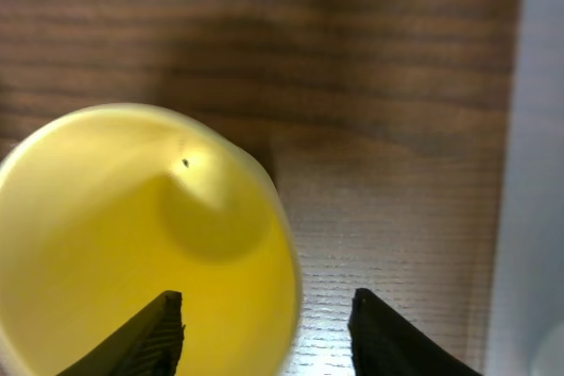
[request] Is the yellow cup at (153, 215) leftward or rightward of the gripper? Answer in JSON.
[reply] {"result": "left"}
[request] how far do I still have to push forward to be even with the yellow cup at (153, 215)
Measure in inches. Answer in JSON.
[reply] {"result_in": 2.2}
